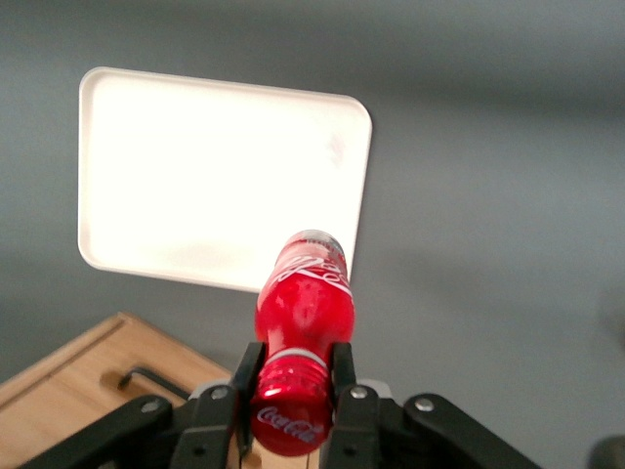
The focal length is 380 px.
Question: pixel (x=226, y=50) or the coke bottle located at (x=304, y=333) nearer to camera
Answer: coke bottle located at (x=304, y=333)

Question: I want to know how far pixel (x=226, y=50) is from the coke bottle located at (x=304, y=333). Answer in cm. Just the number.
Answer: 44.4

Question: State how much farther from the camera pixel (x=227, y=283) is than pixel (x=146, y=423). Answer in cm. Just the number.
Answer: 43.5

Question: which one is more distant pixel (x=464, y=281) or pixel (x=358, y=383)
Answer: pixel (x=464, y=281)

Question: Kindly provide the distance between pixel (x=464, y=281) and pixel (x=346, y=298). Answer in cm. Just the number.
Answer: 40.0

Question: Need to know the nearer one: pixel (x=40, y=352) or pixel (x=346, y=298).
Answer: pixel (x=346, y=298)

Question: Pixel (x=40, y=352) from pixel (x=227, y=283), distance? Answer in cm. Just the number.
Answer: 31.1

